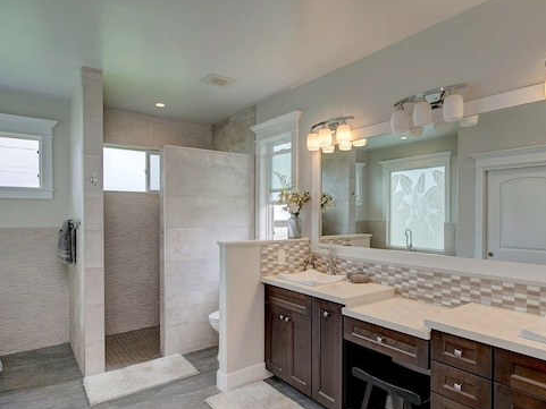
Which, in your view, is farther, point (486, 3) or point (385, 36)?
point (385, 36)

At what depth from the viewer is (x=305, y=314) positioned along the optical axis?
2541 mm

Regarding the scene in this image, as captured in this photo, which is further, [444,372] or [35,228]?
[35,228]

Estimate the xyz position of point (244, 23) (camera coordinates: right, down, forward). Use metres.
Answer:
(-0.18, -1.19, 2.37)

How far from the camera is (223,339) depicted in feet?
9.40

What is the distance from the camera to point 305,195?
332 cm

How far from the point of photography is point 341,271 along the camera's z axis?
298cm

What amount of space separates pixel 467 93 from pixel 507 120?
1.02 ft

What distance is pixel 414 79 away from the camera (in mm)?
2451

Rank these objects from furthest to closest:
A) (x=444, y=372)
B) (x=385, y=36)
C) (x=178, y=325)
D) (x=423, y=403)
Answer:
(x=178, y=325), (x=385, y=36), (x=423, y=403), (x=444, y=372)

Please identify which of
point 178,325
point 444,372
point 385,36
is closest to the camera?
point 444,372

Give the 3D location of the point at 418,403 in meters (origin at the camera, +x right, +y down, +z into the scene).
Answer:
(0.79, 1.09, 1.82)

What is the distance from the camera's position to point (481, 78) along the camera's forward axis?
6.84 feet

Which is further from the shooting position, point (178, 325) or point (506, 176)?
point (178, 325)

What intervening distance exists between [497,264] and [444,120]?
94cm

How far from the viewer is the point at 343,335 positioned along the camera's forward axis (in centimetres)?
224

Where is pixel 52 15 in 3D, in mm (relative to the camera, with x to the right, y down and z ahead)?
(-1392, -1199, 2347)

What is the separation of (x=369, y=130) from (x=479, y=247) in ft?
3.90

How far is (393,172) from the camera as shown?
262 cm

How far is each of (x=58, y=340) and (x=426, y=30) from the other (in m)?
4.59

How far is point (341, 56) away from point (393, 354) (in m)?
2.23

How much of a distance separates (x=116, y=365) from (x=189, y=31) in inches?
117

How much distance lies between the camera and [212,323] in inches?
134
